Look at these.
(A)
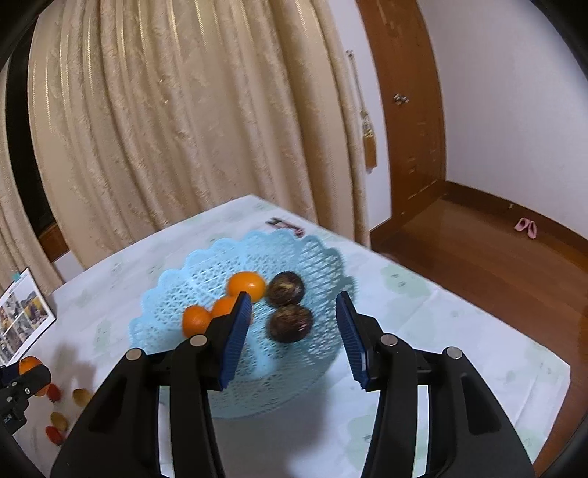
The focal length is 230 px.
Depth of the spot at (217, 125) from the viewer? 68.5 cm
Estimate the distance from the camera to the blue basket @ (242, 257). 27.3 cm
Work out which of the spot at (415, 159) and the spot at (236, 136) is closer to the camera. the spot at (236, 136)
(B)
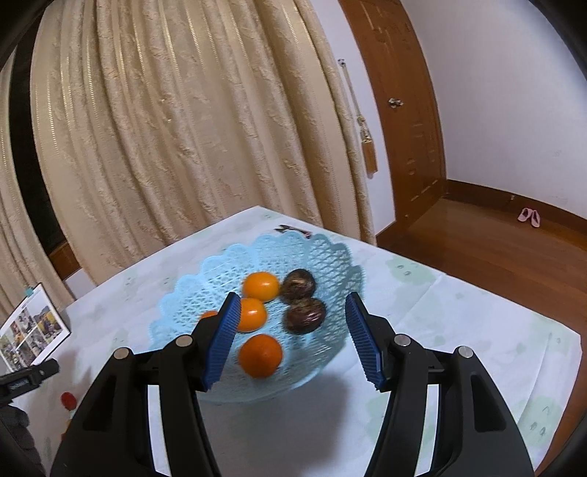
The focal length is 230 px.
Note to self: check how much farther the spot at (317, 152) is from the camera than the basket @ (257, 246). 55.3 cm
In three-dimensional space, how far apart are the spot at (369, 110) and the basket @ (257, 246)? 121.5 cm
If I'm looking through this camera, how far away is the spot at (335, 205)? 93.1 cm
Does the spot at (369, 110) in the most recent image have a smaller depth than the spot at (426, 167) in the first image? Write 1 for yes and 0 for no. 1
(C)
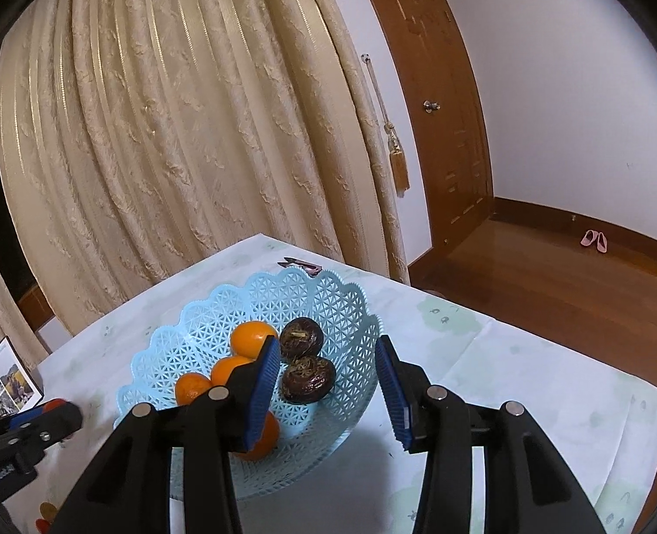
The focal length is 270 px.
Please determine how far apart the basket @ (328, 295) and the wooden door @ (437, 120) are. 152.1 cm
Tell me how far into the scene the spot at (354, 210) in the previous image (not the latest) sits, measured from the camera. 98.2 cm
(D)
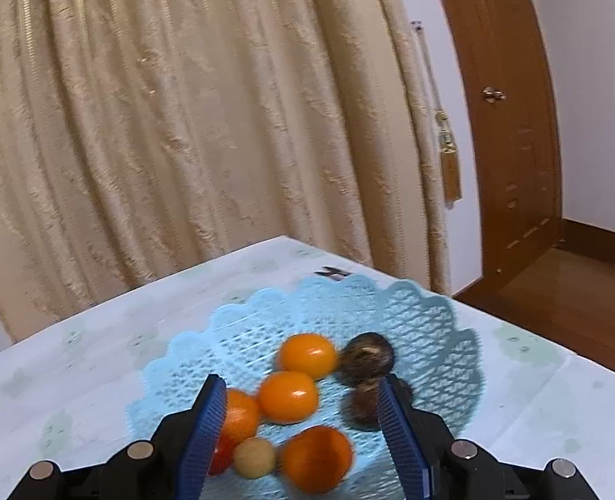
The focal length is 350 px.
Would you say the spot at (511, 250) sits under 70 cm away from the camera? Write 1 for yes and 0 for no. 0
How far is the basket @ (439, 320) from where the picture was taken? 21.5 cm
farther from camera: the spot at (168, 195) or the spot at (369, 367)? the spot at (168, 195)
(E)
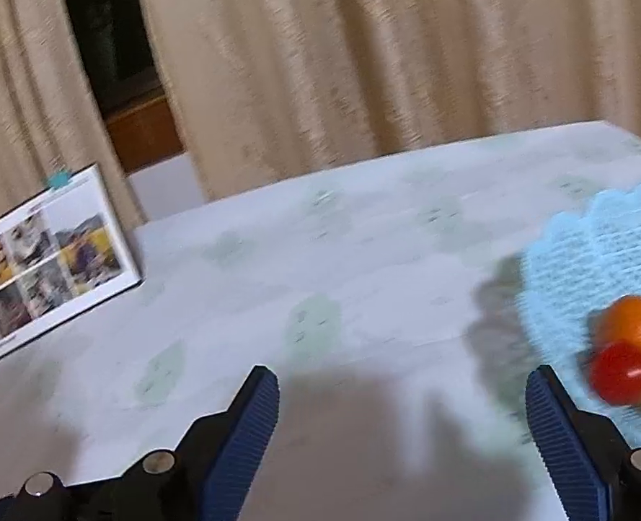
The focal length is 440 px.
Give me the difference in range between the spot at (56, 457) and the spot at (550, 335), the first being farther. 9.4 cm
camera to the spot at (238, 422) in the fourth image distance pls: 18.7 cm
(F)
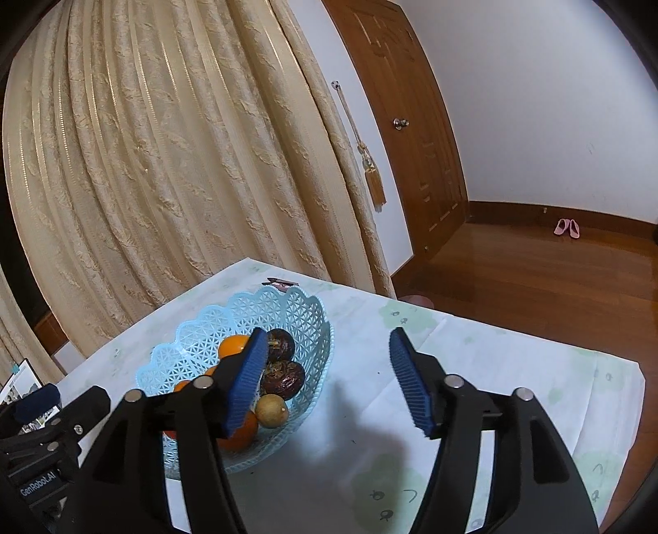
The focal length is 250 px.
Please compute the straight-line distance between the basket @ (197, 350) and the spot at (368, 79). 149.3 cm
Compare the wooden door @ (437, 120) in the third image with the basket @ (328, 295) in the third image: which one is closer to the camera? the basket
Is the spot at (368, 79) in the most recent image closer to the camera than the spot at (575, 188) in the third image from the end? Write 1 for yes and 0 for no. 1
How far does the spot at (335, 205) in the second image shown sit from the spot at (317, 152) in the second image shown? 23.4 cm
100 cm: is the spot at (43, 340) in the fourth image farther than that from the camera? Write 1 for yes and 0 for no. 0
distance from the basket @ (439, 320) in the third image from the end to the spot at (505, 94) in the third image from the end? 162.3 cm
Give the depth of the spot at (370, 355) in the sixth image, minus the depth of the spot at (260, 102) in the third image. -46.8 cm
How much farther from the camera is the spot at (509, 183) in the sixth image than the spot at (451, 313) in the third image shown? 140.8 cm
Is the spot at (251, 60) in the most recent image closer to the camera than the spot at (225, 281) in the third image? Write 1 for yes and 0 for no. 0
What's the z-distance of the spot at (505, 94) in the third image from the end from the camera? 134.9 cm
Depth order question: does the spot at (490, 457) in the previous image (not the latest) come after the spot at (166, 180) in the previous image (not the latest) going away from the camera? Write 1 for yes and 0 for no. 0
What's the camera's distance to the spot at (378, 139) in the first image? 115.9 cm
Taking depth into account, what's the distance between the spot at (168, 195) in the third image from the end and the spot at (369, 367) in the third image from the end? 63.4 cm
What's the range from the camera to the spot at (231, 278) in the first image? 23.7 cm
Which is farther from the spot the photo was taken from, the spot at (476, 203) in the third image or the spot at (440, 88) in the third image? the spot at (476, 203) in the third image
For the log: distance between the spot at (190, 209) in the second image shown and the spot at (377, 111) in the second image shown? 117.4 cm
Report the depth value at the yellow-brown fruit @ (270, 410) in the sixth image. 15.8 cm
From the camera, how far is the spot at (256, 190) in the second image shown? 82.9 cm
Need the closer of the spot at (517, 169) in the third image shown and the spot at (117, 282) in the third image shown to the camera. the spot at (117, 282) in the third image shown
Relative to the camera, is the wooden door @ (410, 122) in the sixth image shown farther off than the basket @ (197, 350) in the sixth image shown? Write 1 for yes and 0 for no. 1
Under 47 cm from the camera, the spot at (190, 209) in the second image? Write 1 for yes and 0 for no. 0
